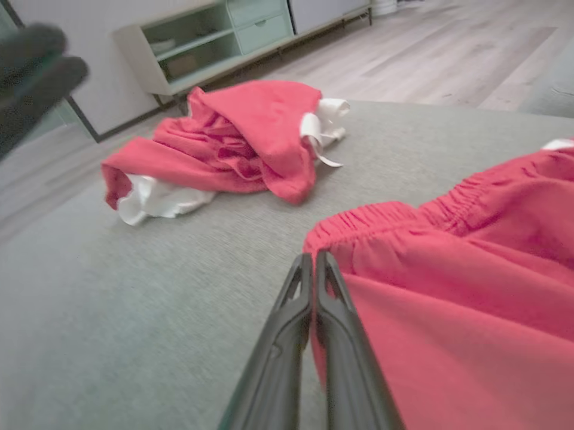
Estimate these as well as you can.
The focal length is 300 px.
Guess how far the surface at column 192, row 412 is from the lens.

In this image, the depth of the surface at column 192, row 412 is roughly 135 millimetres.

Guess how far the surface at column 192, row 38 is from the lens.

In this image, the depth of the surface at column 192, row 38 is roughly 1882 millimetres.

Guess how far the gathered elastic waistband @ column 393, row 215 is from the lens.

In this image, the depth of the gathered elastic waistband @ column 393, row 215 is roughly 139 millimetres.

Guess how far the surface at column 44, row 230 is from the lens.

In this image, the depth of the surface at column 44, row 230 is roughly 350 millimetres.

